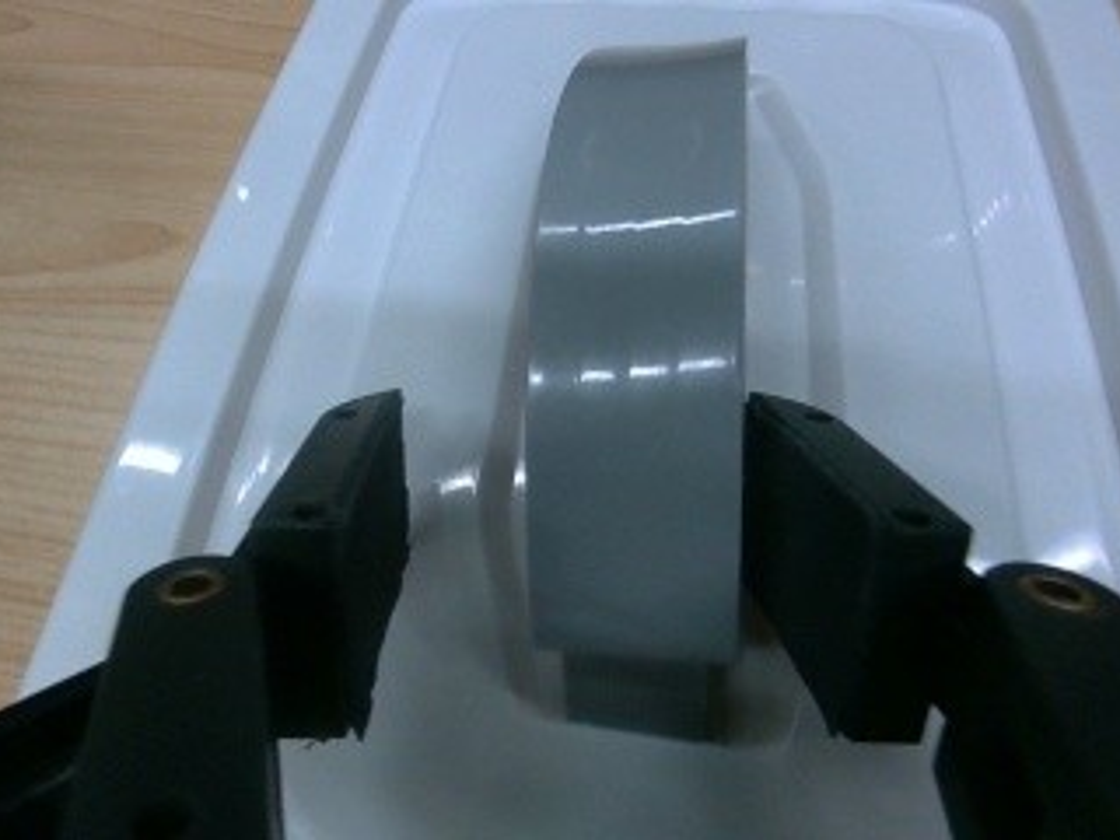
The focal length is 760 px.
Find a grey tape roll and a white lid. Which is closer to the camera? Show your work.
Grey tape roll: at (638, 435), depth ≈ 9.4 cm
White lid: at (985, 351), depth ≈ 13.2 cm
Depths: 9.4 < 13.2
Answer: grey tape roll
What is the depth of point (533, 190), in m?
0.16
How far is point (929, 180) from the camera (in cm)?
15.1
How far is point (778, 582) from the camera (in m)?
0.09
